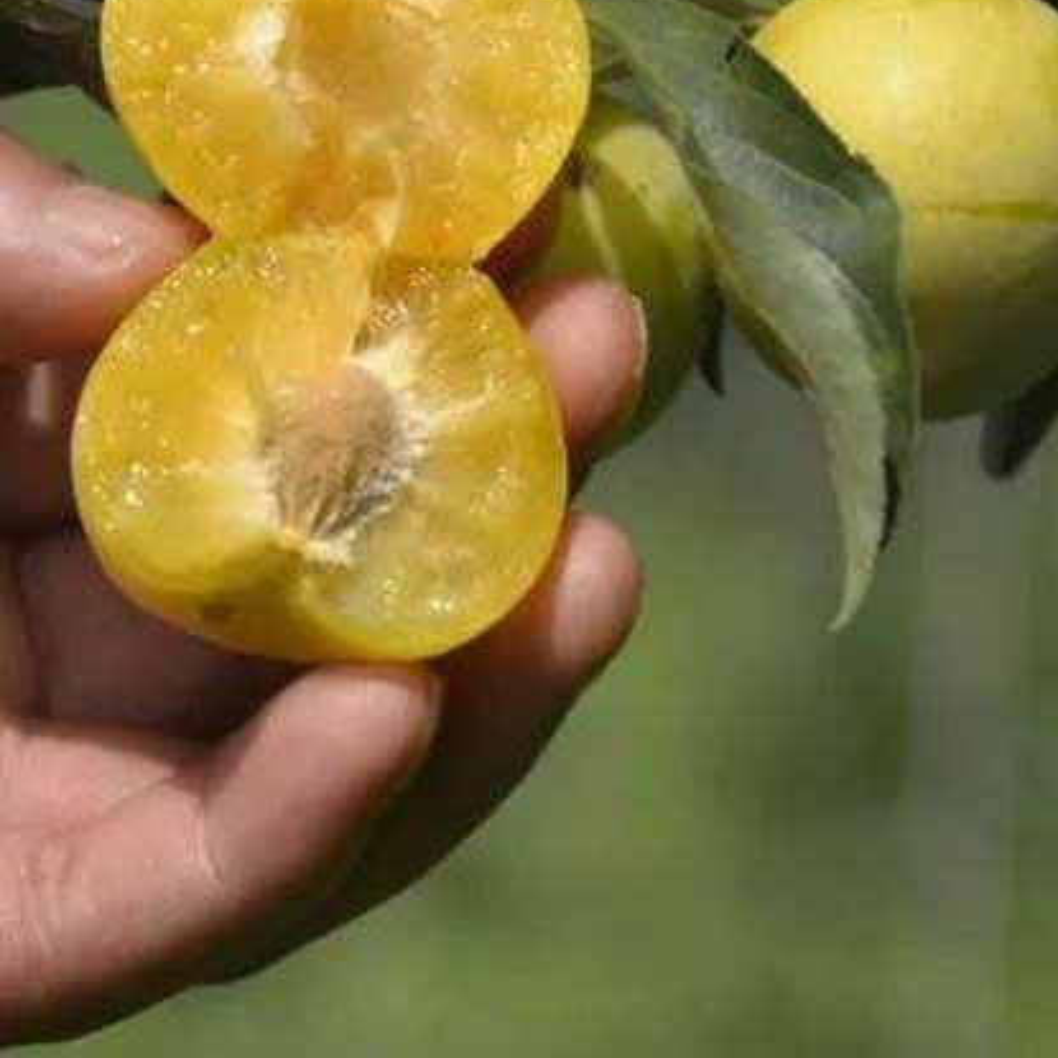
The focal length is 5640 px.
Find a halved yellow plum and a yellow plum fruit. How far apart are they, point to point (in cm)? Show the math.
Halved yellow plum: pixel (319, 452), depth ≈ 53.8 cm
Yellow plum fruit: pixel (350, 70), depth ≈ 55.0 cm
Offset in the image plane ≈ 3.7 cm
Depth offset = 55.0 − 53.8 = 1.2 cm
Total distance = √(offset in the image plane² + depth offset²) = √(3.7² + 1.2²) = 3.9 cm
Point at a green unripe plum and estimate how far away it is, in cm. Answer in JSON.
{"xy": [972, 161], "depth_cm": 55.3}
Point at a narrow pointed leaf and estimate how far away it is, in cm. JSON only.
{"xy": [791, 248], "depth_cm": 53.0}
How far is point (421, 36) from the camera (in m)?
0.548
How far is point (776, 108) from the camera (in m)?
0.534
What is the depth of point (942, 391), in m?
0.569
